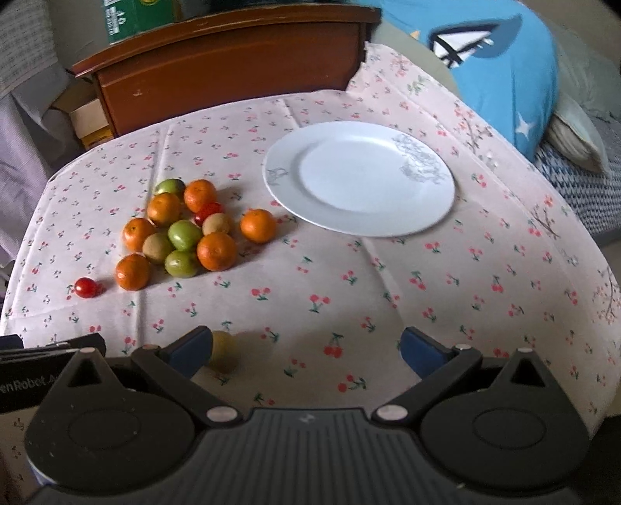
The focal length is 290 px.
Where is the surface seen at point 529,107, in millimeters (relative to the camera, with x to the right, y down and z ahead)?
(211, -145, 182)

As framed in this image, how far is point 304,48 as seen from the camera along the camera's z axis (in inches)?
14.52

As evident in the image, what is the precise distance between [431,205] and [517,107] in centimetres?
13.9

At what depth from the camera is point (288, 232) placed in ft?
0.826

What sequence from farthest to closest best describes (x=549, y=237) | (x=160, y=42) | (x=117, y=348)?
1. (x=160, y=42)
2. (x=549, y=237)
3. (x=117, y=348)

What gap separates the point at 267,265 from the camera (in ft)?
0.755

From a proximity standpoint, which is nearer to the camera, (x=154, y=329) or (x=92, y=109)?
(x=154, y=329)

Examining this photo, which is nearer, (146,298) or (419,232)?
(146,298)

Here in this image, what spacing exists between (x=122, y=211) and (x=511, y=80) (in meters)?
0.429

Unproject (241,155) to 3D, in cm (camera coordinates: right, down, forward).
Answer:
(-8.0, -12.9, 33.2)

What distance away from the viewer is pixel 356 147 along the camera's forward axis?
32.7 cm

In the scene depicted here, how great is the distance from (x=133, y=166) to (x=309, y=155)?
244mm

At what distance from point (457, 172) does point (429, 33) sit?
0.181m

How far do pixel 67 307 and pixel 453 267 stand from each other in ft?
1.175

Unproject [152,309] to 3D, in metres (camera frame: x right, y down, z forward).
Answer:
(-0.124, 0.040, 0.208)

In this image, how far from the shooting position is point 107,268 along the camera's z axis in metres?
0.234

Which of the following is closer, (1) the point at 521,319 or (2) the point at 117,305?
(1) the point at 521,319

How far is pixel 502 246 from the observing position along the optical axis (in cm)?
23.5

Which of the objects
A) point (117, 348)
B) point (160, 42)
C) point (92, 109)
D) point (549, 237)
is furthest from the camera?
point (92, 109)

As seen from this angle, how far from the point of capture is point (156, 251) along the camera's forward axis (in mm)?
222

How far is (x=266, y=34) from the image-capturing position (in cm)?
33.5

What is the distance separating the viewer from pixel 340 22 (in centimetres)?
33.8

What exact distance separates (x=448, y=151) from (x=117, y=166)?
1.456 ft
